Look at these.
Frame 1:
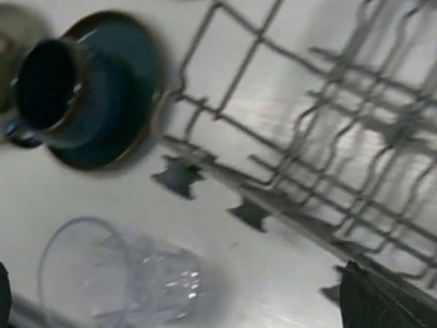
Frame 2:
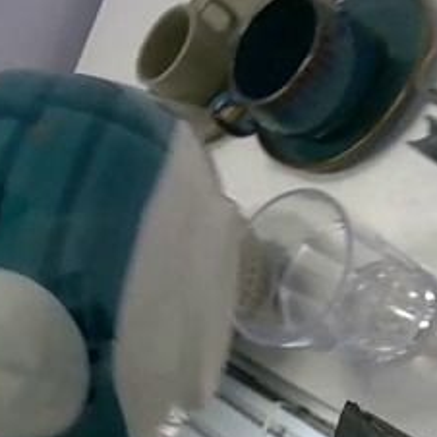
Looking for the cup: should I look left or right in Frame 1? left
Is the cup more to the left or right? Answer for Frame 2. right
